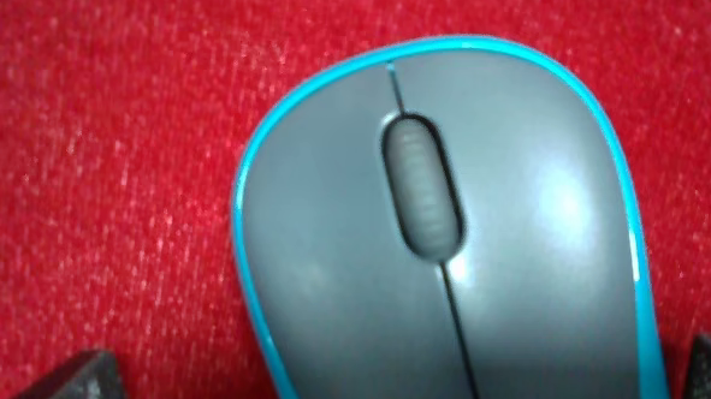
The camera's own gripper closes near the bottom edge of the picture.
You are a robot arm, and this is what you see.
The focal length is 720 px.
How much left-right adjustment before the fingers are lined up with the mouse? 0.003 m right.
Can you tell how far the mouse is from the camera? Approx. 0.100 m.
